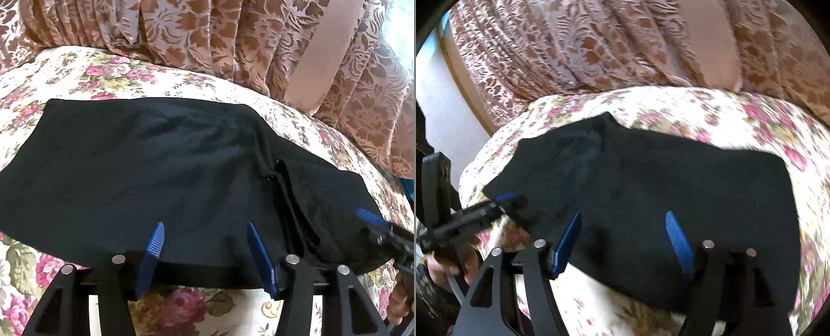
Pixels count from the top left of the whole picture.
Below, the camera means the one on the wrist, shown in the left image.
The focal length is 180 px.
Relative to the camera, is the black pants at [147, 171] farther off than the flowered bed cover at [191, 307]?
yes
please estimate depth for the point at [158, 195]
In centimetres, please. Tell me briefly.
The depth of the point at [158, 195] is 15.7 centimetres.
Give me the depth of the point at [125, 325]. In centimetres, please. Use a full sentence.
Measured from the camera, the point at [125, 325] is 3.8 centimetres away.
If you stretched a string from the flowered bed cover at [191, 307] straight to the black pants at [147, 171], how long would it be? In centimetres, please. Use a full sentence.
Measured point to point, the flowered bed cover at [191, 307] and the black pants at [147, 171] are 12.6 centimetres apart.
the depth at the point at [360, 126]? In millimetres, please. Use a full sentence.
From the viewpoint of this photo, the point at [360, 126] is 476 millimetres away.
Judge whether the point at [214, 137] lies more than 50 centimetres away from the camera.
no
